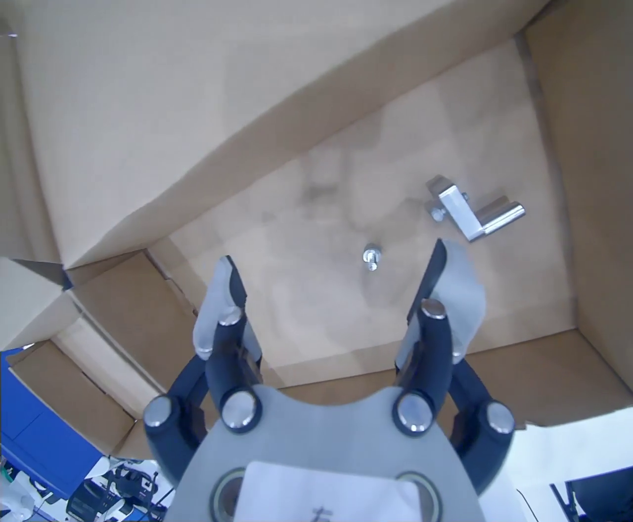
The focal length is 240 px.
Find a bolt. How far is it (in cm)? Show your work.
Pixel: (370, 257)
Endpoints: (368, 269), (375, 245)
Span in the image = sqrt((375 - 368)**2 + (269 - 245)**2) = 25 px
Real span ~ 1.7 cm
Depth = focal length * real span / span in the image = 240 * 1.7 / 25 = 16.3 cm
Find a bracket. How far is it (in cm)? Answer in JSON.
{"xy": [462, 213], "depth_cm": 12.6}
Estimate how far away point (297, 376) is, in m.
0.240
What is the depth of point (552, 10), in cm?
8.8
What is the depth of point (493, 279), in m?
0.162
